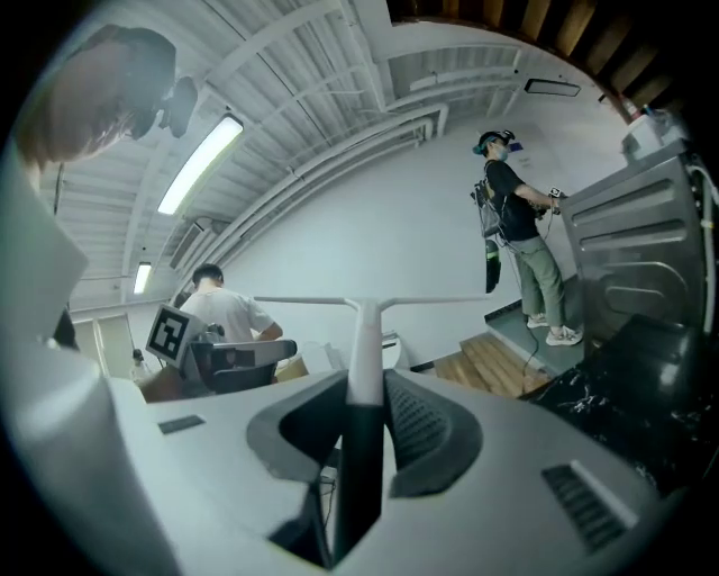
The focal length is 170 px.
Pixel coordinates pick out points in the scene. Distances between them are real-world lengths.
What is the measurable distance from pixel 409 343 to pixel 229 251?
309.3cm

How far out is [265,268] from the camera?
224.8 centimetres

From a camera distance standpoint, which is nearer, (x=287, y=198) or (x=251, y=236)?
(x=287, y=198)

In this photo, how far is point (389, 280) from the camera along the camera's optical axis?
183.5 centimetres

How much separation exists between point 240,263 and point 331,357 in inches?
82.30

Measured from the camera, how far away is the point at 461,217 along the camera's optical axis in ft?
5.285

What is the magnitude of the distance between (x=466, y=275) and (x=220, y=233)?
3.216 metres

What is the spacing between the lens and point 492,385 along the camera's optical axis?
0.892 metres

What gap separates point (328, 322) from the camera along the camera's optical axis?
2.027 meters

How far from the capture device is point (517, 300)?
4.915ft

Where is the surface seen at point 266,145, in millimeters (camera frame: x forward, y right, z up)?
(1323, -1030, 1468)

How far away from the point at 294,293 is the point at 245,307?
4.423 feet

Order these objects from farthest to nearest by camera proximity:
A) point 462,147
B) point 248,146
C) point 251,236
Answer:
point 251,236 → point 462,147 → point 248,146

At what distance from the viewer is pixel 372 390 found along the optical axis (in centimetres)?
9.4

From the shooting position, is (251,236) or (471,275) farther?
(251,236)

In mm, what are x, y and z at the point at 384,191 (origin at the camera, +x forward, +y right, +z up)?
(1798, 228, 1082)

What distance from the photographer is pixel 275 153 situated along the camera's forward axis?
58.06 inches
